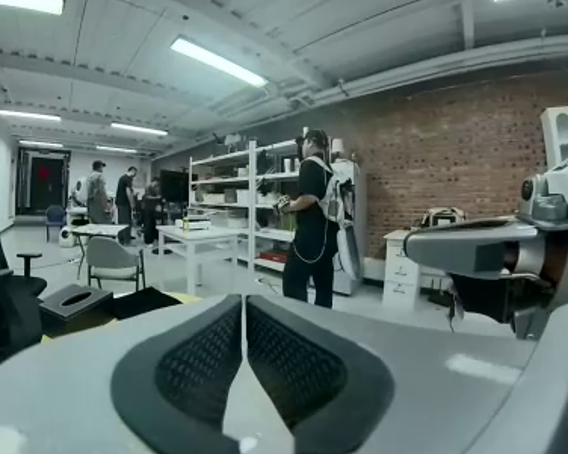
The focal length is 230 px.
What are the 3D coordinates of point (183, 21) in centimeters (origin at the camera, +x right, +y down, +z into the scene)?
(-90.0, -195.5, 150.2)

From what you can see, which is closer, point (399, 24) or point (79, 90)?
point (399, 24)

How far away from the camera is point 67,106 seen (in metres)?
2.71

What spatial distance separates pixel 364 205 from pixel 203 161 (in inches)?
115.93

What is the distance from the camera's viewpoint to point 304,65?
95.33 inches

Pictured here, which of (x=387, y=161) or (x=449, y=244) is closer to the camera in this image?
(x=449, y=244)

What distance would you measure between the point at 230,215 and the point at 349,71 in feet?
9.56

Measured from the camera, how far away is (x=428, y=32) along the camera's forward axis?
1749 mm

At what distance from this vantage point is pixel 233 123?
4.18 m

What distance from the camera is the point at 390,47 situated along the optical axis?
2090 mm

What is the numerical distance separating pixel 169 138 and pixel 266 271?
12.133ft

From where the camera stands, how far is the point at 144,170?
479.0cm

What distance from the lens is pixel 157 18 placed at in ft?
4.58

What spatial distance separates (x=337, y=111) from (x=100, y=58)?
10.864 ft

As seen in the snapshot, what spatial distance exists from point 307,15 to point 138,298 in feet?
8.45

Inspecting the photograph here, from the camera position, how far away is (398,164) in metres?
2.68

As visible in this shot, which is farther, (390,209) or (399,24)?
(390,209)

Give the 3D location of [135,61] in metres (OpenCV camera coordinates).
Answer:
(-1.824, -2.054, 1.993)

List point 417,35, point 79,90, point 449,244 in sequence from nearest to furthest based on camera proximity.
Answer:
point 449,244, point 417,35, point 79,90

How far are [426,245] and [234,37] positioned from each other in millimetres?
2395

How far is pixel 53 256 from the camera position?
8.829ft

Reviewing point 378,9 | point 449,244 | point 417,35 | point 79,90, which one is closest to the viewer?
point 449,244

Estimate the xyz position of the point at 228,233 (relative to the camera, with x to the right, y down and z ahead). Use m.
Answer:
(-0.525, 0.074, 2.169)
